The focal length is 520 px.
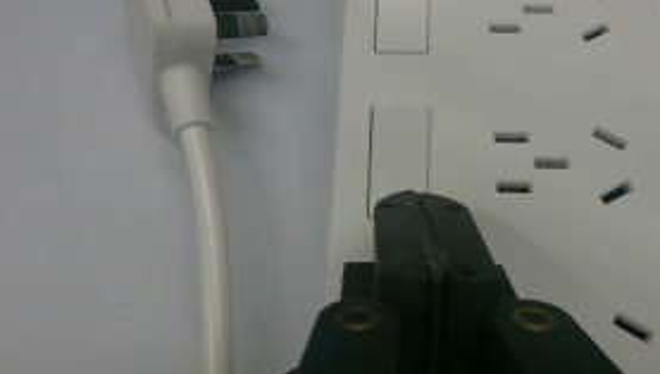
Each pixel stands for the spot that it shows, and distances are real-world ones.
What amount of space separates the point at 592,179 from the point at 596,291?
0.03 metres

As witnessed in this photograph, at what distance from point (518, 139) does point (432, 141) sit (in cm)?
2.1

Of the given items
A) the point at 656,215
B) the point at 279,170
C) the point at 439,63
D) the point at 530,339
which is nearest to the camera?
the point at 530,339

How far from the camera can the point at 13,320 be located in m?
0.14

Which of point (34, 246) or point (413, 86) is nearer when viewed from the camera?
point (413, 86)

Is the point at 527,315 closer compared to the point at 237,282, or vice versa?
the point at 527,315

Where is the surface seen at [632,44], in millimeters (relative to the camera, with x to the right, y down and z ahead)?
(76, -36, 126)

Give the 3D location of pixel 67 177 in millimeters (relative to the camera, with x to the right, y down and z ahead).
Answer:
(-75, -3, 156)

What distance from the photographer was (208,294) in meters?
0.12

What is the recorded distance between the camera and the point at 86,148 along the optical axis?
159mm

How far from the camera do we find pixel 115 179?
15.4 cm

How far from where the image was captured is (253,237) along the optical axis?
0.14 meters

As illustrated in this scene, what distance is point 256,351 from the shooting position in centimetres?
13.0

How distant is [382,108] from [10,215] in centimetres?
11.0

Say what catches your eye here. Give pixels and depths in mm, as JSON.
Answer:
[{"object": "glossy white plastic power strip", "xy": [532, 101], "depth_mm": 123}, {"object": "plug", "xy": [175, 20], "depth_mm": 131}]

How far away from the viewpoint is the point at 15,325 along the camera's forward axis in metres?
0.14

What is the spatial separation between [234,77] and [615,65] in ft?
0.35

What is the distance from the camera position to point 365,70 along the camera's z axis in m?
0.13
